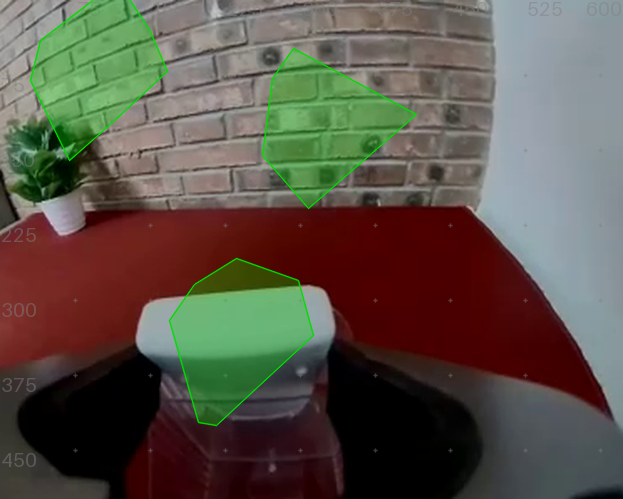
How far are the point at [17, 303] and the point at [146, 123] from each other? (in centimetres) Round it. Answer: about 45 centimeters
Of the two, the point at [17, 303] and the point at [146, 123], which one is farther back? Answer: the point at [146, 123]
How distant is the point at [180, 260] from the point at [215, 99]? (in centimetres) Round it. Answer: about 33 centimeters
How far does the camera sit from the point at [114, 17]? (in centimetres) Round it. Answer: about 28 centimeters
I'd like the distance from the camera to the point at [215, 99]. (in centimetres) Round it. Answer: about 42 centimeters
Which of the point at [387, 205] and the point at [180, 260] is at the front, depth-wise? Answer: the point at [180, 260]
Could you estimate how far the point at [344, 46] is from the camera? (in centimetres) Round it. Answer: about 38 centimeters
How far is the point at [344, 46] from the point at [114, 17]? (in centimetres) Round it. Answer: about 48 centimeters
